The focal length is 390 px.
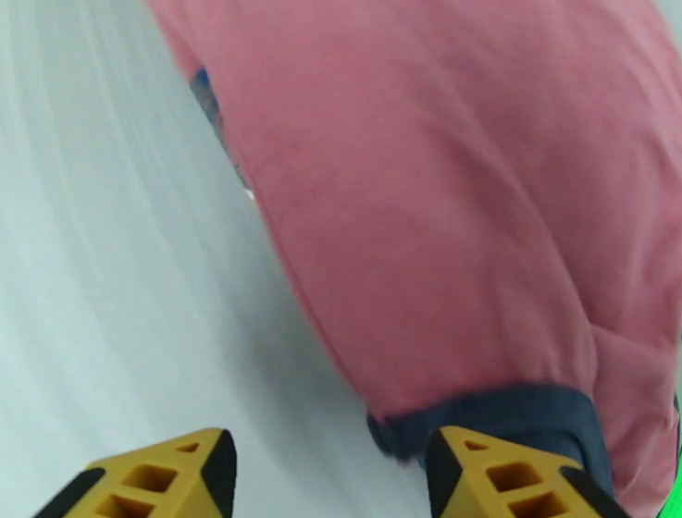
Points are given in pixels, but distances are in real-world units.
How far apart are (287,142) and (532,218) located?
0.306 feet

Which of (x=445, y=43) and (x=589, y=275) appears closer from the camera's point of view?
(x=445, y=43)

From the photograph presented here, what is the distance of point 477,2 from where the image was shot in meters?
0.13

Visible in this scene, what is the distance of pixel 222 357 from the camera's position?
0.13 m

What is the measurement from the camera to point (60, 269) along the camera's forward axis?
0.370 ft

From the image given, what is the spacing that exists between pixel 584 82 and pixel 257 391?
7.62 inches

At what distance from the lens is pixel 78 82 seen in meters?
0.11

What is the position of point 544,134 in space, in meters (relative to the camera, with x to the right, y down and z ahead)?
(0.084, -0.051, 0.138)

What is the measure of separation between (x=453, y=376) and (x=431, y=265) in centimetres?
3.9

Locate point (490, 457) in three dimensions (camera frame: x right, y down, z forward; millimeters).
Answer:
(33, 43, 72)

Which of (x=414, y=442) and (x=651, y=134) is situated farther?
(x=651, y=134)

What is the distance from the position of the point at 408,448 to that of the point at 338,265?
0.07 metres

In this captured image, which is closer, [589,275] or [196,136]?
[196,136]

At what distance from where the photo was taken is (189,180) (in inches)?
4.66

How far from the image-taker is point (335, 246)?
0.12 m

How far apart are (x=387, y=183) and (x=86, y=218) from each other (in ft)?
0.34

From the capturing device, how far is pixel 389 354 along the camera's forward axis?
0.12 metres

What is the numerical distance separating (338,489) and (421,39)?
179 mm

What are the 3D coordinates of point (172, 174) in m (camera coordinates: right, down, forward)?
(-0.055, -0.028, 0.117)

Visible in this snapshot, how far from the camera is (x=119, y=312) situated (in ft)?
0.39

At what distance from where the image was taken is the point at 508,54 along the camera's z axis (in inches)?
5.19
